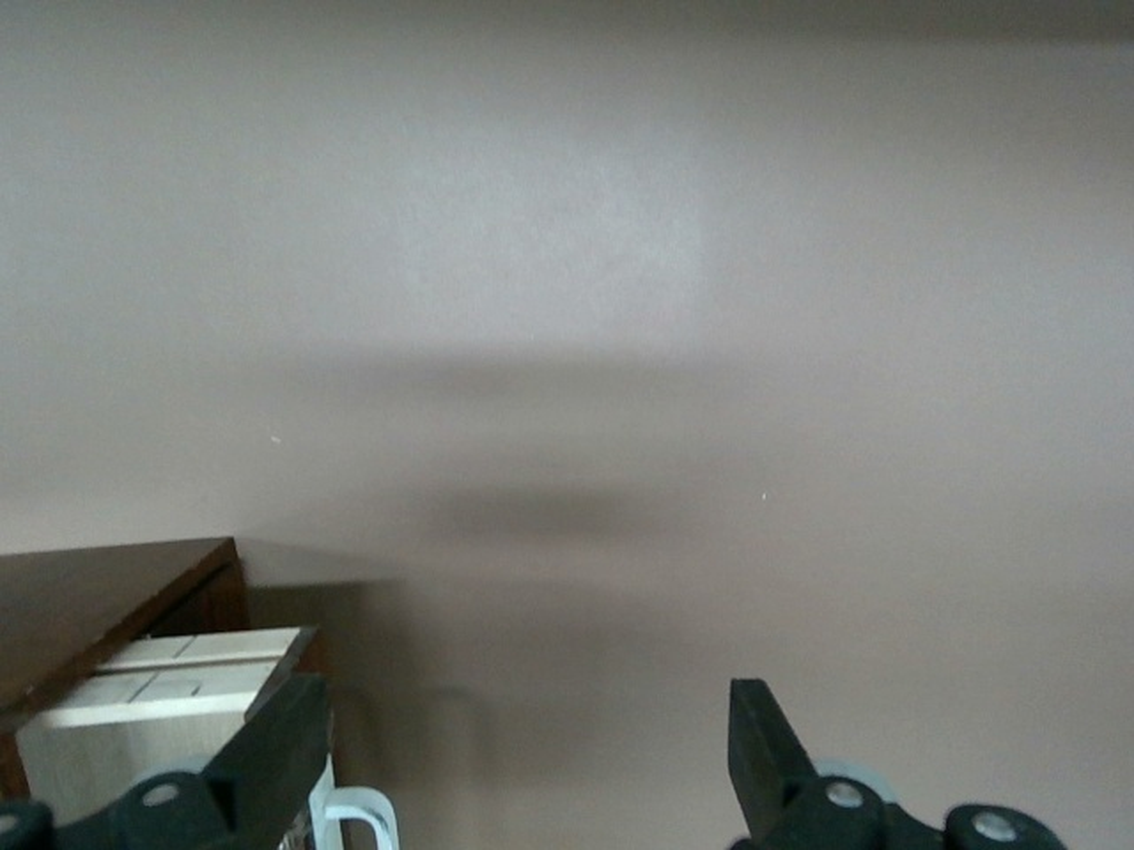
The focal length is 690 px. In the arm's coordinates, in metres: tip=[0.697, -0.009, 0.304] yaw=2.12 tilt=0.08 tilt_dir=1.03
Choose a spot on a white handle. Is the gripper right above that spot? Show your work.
White handle: pixel (348, 804)
Where the gripper would land: (535, 407)
Error right in the image ≈ -0.096 m
Error up in the image ≈ -0.168 m
Image right, in the arm's axes = (cos(yaw), sin(yaw)) = (cos(2.12), sin(2.12)) = (-0.522, 0.853)
Image up, in the arm's axes = (-sin(yaw), cos(yaw)) = (-0.853, -0.522)
Move = error right × image right + error up × image up = -0.096 × (-0.522, 0.853) + (-0.168) × (-0.853, -0.522) = (0.193, 0.006) m
Target = tip + move = (0.697, -0.009) + (0.193, 0.006) = (0.890, -0.003) m
Length of the move = √(0.193² + 0.006²) = 0.193 m
Lined up (within 0.02 m)? 0.193 ≥ 0.02, so no
